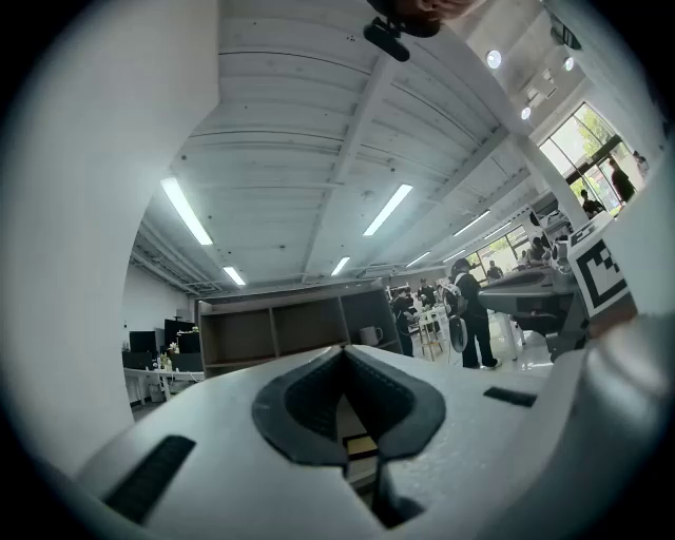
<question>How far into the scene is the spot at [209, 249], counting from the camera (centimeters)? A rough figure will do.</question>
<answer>roughly 253 centimeters</answer>
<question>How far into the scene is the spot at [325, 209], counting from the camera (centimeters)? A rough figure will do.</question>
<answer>roughly 232 centimeters</answer>
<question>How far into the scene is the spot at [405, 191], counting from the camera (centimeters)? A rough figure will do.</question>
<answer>roughly 190 centimeters</answer>
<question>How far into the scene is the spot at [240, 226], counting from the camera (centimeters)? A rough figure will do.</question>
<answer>roughly 240 centimeters</answer>
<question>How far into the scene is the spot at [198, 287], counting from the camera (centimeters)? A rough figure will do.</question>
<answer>roughly 368 centimeters</answer>
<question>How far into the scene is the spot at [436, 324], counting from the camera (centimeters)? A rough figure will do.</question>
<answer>roughly 326 centimeters</answer>
